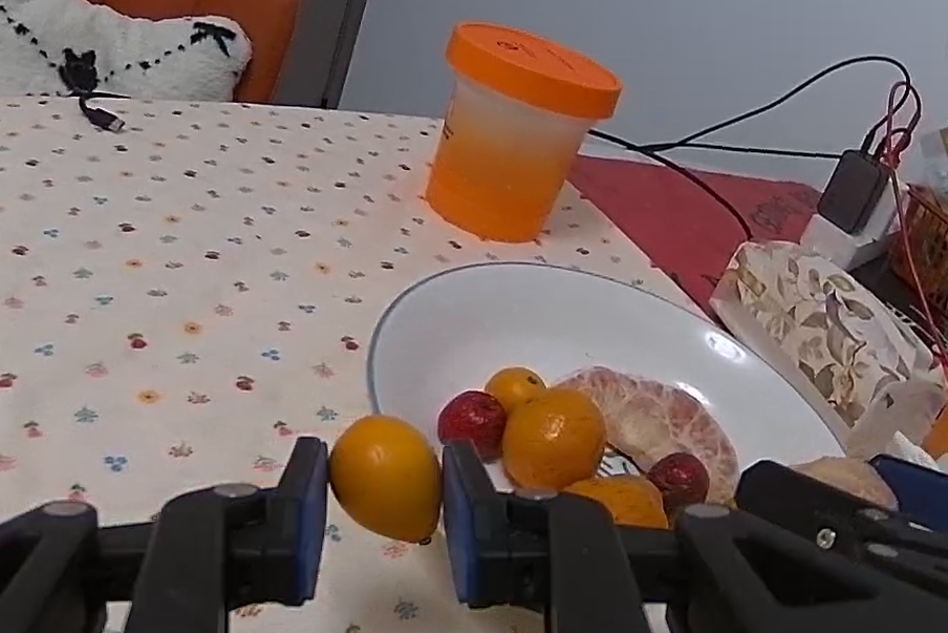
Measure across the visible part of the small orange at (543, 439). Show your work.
True size ≈ 3.6 cm
Opposite edges: (502, 439), (605, 439)
Apparent size = 605 − 502 = 103 px
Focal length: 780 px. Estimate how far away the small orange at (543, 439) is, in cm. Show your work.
Depth = focal length × true size ÷ apparent size = 780 × 3.6 ÷ 103 = 27.3 cm
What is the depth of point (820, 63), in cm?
84.8
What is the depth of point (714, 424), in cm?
30.1
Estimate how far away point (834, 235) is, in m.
0.60
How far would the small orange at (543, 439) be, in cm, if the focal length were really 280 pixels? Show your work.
Depth = focal length × true size ÷ apparent size = 280 × 3.6 ÷ 103 = 9.8 cm
